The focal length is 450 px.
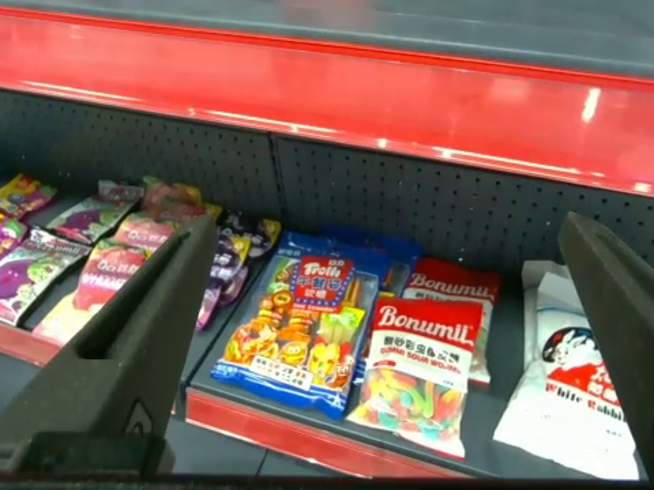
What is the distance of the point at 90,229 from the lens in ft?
2.395

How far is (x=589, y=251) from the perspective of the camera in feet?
0.333

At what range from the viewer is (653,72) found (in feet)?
0.503

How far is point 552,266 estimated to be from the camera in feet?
1.903

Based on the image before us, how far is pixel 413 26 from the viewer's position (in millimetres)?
187

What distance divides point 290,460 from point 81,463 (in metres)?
0.535

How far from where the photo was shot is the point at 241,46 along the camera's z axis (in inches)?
7.81

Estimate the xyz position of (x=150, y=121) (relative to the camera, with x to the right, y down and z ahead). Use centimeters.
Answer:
(-27.0, -19.0, 70.7)

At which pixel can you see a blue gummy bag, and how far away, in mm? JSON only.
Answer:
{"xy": [305, 334], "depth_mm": 541}

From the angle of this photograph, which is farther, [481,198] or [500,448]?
[481,198]

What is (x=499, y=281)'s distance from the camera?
62.7cm

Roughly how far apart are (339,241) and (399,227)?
0.091 metres

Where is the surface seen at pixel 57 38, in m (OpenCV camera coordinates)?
(-0.133, -0.102, 0.229)

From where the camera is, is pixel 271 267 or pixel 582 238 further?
pixel 271 267

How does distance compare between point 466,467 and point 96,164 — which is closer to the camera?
point 466,467

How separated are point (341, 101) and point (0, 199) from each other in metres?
0.832

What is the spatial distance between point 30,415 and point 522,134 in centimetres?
17.2

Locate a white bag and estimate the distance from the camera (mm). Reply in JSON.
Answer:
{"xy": [571, 381], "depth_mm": 468}

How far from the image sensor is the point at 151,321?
8.7 cm
